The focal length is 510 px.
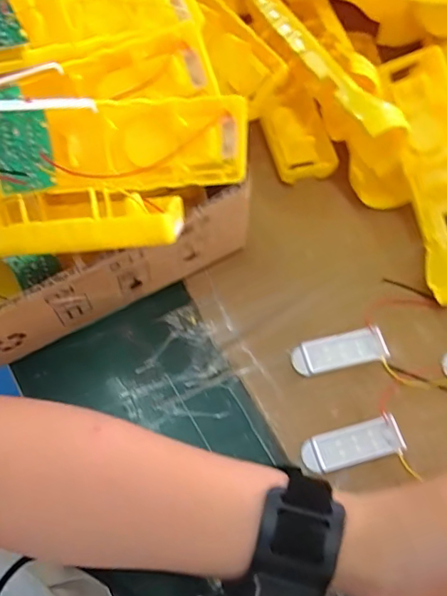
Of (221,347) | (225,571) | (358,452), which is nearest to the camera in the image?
(225,571)

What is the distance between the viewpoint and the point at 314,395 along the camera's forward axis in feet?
1.000

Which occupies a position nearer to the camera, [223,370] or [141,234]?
[141,234]

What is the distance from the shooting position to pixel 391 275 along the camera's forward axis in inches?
13.70

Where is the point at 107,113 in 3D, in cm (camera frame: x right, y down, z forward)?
(-5.5, -8.5, 24.9)

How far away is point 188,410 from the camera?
303mm

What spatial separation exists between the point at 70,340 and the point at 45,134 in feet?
0.422

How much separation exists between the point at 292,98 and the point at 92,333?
0.764 ft

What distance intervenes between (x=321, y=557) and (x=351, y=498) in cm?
3.2

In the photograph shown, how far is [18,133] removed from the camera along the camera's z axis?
236 mm

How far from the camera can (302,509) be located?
0.216 m

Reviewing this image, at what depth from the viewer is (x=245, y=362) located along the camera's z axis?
0.317 metres

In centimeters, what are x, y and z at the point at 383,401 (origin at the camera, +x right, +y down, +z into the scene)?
(9.7, 6.4, 30.6)

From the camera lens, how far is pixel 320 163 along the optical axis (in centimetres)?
37.7

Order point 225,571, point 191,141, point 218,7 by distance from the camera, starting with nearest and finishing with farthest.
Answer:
1. point 225,571
2. point 191,141
3. point 218,7

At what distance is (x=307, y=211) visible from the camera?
0.373 m

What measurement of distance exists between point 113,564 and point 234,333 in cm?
15.3

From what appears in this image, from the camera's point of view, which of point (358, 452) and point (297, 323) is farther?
point (297, 323)

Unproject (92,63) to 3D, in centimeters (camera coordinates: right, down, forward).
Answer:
(-6.8, -11.9, 27.5)

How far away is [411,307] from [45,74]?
0.827 feet

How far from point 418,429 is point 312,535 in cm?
12.2

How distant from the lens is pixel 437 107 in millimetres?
352

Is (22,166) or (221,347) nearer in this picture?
(22,166)
